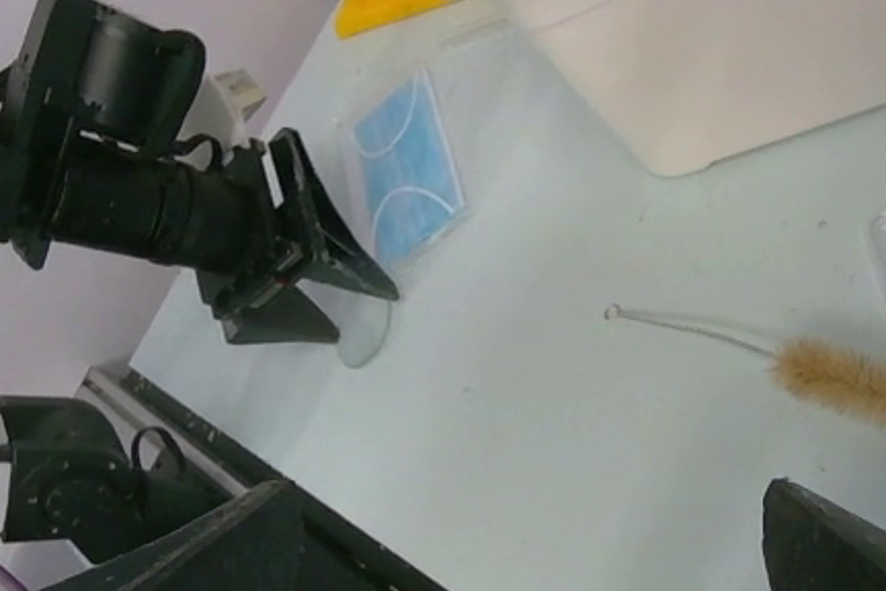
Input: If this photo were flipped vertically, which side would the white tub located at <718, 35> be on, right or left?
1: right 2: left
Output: 1: right
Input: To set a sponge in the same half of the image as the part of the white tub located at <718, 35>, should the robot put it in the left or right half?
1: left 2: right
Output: 2: right
